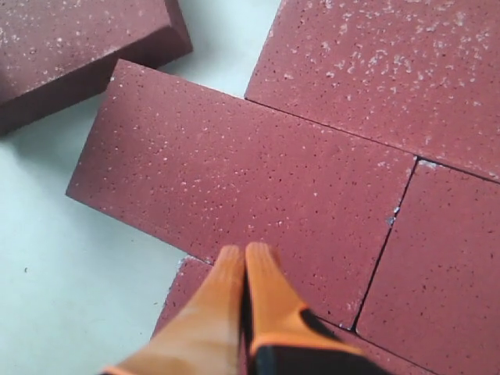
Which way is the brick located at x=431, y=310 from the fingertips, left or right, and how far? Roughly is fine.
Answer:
right 0.11 m
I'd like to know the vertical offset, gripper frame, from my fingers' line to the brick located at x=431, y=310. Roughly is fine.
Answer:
down 0.09 m
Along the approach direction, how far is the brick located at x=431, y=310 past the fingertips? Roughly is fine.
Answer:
approx. 0.09 m
